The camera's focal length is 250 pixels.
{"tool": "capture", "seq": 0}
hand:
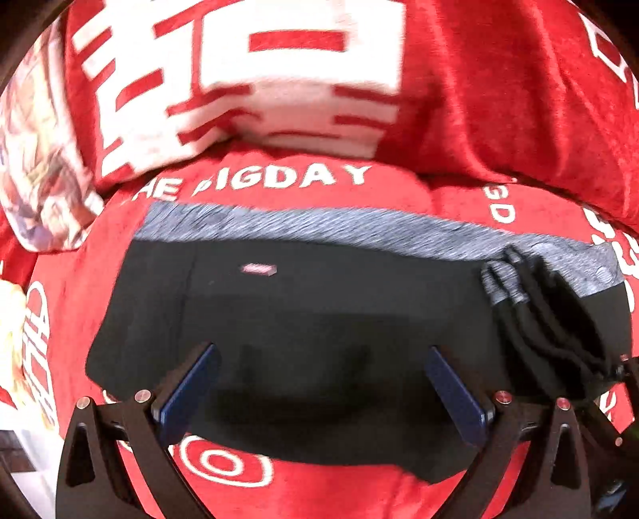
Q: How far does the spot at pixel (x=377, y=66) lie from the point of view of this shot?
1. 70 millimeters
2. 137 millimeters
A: 2
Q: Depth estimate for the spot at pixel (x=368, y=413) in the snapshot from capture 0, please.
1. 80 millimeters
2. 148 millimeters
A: 2
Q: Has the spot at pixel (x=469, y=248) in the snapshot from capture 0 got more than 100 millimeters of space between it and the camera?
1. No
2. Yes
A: 2
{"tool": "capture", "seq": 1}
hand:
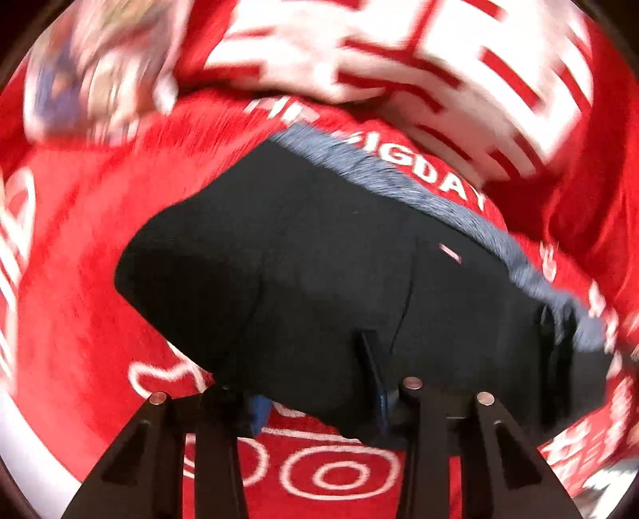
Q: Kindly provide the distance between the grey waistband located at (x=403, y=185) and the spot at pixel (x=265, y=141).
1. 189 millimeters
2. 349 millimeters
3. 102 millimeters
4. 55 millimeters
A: 3
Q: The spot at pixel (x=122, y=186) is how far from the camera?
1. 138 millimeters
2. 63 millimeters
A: 1
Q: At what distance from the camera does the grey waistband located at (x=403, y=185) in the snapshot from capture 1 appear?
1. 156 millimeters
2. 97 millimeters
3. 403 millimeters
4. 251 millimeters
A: 1
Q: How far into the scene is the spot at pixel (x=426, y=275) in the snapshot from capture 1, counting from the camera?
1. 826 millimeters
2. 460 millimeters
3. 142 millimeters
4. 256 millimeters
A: 3
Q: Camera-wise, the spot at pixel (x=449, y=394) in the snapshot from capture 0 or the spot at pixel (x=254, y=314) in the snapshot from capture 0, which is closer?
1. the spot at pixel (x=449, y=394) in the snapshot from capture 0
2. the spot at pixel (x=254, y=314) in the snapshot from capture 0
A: 1
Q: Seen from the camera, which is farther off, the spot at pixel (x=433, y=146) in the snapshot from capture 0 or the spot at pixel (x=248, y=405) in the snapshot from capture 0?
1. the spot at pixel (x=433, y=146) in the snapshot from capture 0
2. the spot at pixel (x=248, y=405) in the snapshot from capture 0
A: 1
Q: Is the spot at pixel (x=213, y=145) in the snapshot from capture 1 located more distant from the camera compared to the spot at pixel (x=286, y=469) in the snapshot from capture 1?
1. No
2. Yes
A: 2
